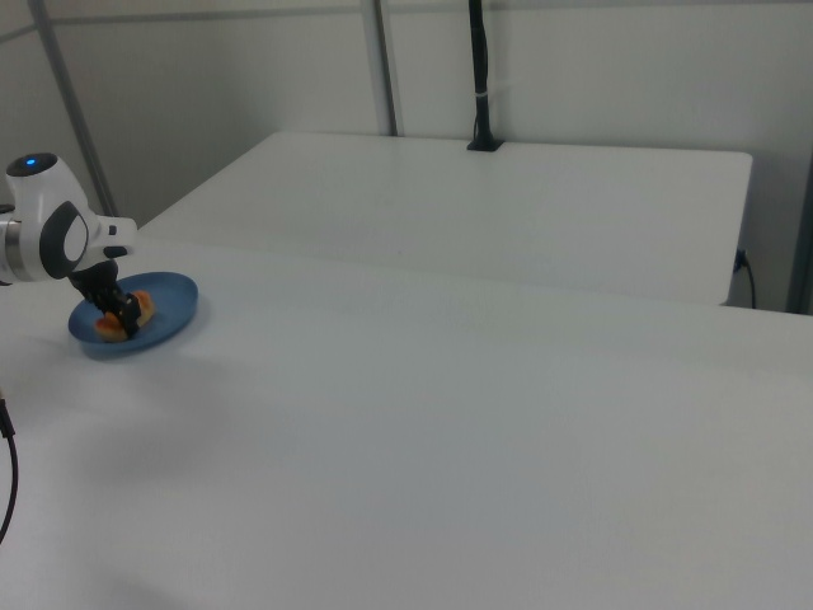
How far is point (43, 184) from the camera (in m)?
1.052
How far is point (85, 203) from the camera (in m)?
1.132
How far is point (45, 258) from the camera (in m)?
1.030
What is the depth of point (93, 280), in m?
1.203
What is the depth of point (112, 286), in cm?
123.5
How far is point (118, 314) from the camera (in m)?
1.277
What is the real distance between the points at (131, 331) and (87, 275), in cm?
15.4
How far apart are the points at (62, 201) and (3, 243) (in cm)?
9.9
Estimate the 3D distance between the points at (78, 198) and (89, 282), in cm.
15.3
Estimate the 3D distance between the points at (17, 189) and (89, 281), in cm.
20.0
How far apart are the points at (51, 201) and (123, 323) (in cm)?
29.8
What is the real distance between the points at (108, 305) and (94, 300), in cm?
4.2
